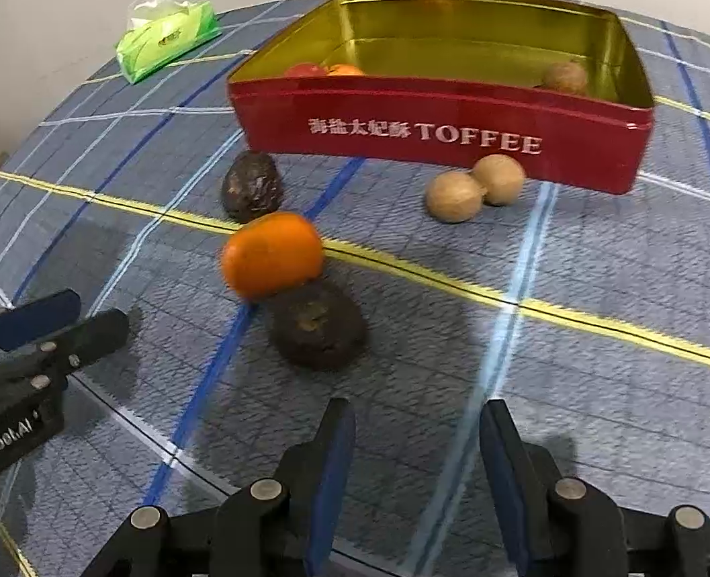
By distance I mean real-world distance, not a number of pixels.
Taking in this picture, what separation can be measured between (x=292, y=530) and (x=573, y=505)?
5.5 cm

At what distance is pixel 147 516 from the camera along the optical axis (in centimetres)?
6.8

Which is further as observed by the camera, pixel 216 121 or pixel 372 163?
pixel 216 121

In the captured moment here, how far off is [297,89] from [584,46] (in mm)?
239

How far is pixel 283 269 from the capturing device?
154 millimetres

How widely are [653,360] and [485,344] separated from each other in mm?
68

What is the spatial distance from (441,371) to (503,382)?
23mm

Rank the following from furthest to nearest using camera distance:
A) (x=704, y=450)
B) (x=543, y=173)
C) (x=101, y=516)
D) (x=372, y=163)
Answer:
1. (x=372, y=163)
2. (x=543, y=173)
3. (x=101, y=516)
4. (x=704, y=450)

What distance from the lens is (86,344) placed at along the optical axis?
0.149 meters

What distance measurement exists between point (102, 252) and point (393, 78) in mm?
205

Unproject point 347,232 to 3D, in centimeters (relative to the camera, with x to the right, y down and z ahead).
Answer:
(-0.4, -2.6, 19.3)

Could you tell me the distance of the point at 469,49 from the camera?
0.291 meters

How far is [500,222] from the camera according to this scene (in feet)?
0.586

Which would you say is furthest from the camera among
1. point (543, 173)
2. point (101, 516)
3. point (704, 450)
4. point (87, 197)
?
point (87, 197)

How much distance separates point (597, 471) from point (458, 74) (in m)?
0.269

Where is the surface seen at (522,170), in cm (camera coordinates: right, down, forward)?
(7.5, -5.5, 17.3)

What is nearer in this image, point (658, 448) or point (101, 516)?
point (658, 448)

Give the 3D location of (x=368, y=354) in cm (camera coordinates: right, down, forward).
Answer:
(0.5, 2.5, 15.5)

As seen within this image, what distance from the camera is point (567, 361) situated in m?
0.135

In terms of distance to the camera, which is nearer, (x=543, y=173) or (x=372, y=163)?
(x=543, y=173)

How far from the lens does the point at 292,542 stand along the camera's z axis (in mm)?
67

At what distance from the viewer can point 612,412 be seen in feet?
0.394

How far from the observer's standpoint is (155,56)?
1.383ft
